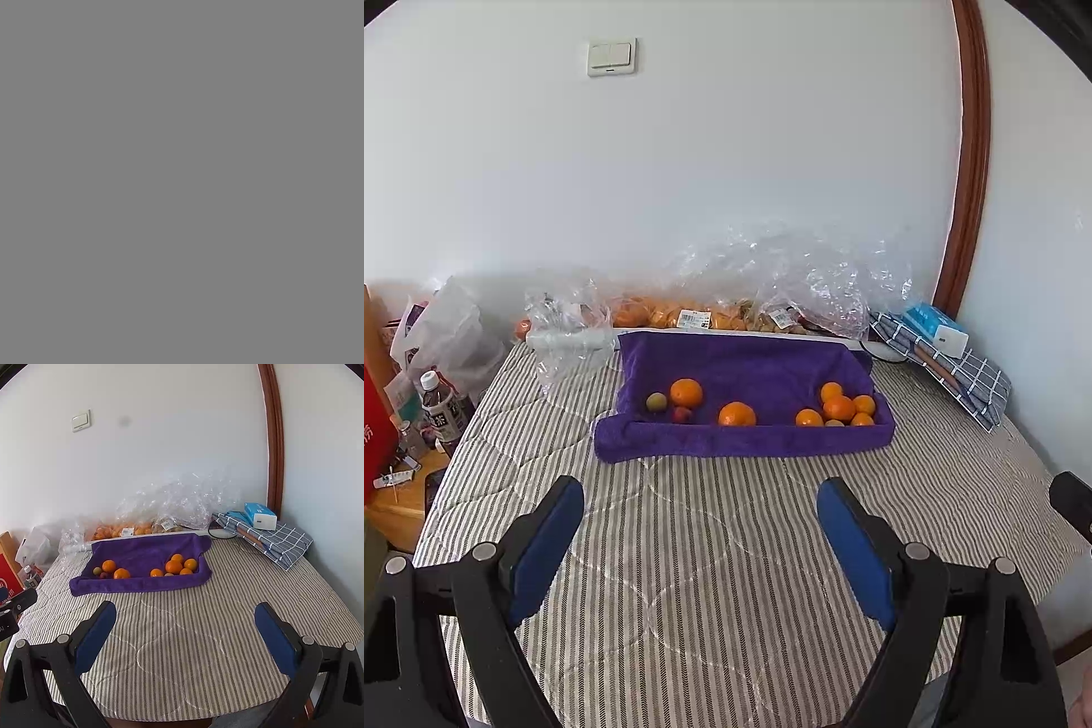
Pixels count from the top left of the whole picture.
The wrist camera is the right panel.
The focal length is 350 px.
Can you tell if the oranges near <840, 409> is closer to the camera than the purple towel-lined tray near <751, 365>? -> yes
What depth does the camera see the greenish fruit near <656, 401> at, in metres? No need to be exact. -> I'd estimate 0.41 m.
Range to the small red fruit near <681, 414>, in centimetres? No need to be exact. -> Around 39 cm.
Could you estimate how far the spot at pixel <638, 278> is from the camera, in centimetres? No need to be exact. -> About 64 cm.
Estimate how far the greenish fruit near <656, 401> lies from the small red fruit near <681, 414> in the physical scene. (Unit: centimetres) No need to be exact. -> My estimate is 4 cm.
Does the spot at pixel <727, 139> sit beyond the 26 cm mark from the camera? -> yes
